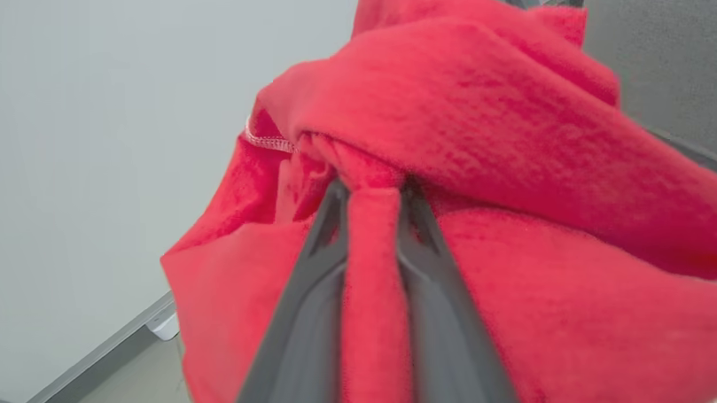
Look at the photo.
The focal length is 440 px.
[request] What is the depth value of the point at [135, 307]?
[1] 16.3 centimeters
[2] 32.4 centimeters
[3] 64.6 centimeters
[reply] 3
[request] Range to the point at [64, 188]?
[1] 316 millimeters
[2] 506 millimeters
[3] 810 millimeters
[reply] 2
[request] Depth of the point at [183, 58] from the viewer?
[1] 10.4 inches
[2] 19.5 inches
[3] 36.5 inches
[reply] 2
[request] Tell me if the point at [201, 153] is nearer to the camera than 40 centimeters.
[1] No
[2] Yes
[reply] 1
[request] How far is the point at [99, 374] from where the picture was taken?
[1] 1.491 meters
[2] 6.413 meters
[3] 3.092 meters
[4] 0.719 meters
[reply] 4
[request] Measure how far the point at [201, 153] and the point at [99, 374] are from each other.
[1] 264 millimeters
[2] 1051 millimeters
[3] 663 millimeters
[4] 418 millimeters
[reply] 4
